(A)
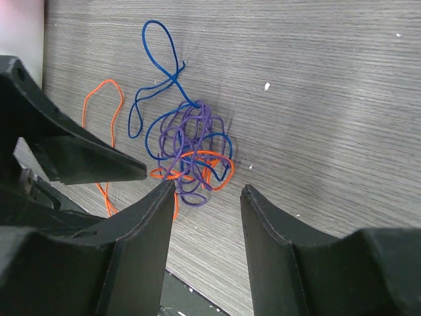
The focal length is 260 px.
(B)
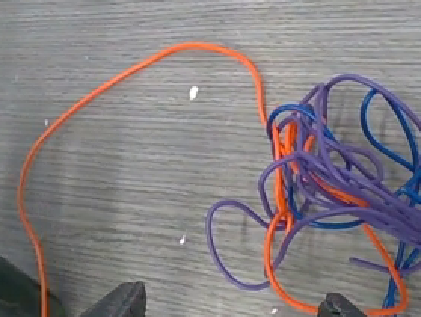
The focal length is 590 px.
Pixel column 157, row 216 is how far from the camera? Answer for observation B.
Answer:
Around 9.9 inches.
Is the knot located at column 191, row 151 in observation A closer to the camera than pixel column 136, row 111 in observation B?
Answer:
Yes.
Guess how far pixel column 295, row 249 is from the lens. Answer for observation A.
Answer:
Around 2.2 inches.
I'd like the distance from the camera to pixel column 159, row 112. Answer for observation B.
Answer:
Around 10.2 inches.
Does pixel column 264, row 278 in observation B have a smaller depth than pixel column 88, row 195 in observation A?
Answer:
Yes.
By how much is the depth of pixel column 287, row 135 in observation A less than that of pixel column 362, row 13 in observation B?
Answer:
1.6 inches.
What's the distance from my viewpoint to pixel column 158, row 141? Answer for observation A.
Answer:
Around 9.8 inches.
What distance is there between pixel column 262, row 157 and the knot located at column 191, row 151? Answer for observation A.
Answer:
Around 2.3 inches.
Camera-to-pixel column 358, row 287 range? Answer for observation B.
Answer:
Around 8.2 inches.
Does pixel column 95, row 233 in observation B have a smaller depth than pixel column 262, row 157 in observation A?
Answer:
No.
